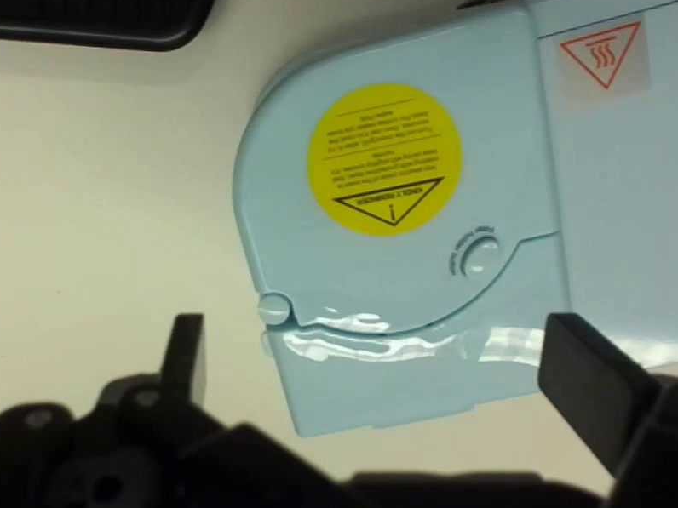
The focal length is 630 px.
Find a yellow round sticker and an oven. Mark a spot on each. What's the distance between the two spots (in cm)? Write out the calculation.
Yellow round sticker: pixel (383, 161), depth ≈ 26.3 cm
Oven: pixel (604, 152), depth ≈ 26.2 cm
Offset across the image ≈ 9.2 cm
Depth offset = 26.3 - 26.2 = 0.1 cm
Straight-line distance = sqrt(offset across the image^2 + depth offset^2) = sqrt(9.2^2 + 0.1^2) = 9.2 cm
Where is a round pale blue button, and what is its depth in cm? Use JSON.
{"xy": [479, 257], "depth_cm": 27.2}
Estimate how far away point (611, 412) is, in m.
0.130
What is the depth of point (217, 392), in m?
0.545
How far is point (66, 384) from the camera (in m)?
0.549
